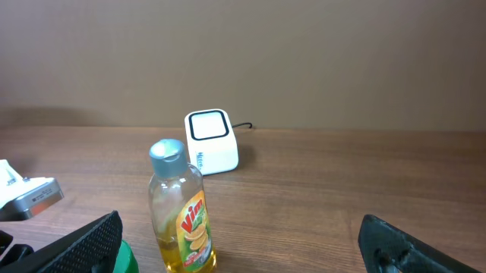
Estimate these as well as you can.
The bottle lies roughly 15 cm from the fingertips.
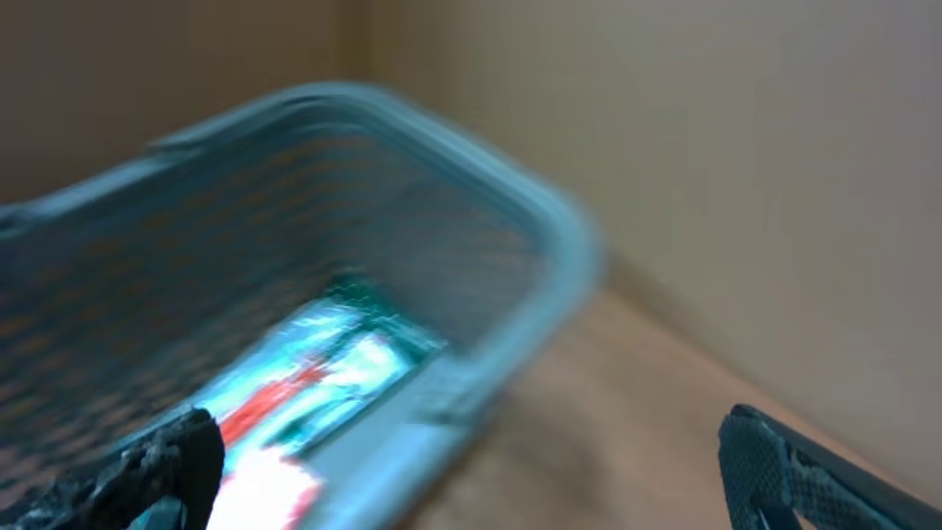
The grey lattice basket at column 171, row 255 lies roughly 35 cm from the fingertips.
